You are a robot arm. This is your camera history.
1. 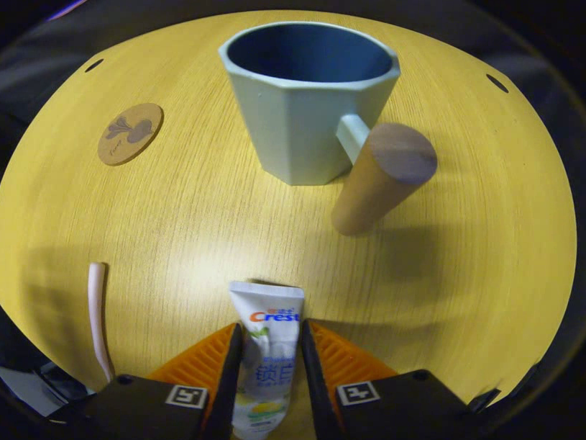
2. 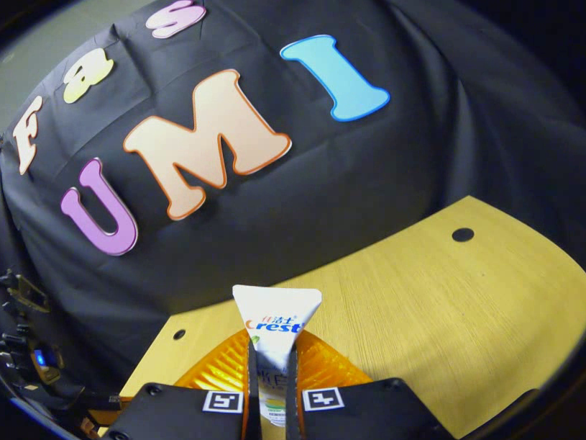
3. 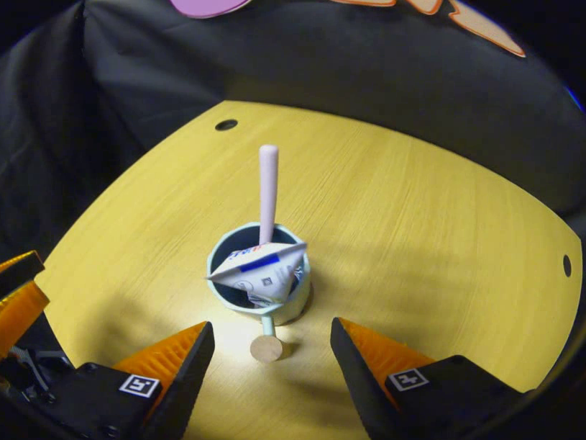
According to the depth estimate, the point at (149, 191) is 16.5 in from the camera.
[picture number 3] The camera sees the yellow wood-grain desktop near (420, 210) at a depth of 13.1 in.
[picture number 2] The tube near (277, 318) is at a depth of 4.3 in.
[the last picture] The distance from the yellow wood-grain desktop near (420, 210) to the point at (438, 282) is 5.3 in.
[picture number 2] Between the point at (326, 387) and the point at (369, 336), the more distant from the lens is the point at (369, 336).
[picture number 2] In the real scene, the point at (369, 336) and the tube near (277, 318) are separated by 12.0 in, point to point.
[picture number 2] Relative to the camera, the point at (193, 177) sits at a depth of 19.5 in.
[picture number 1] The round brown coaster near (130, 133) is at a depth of 6.9 in.
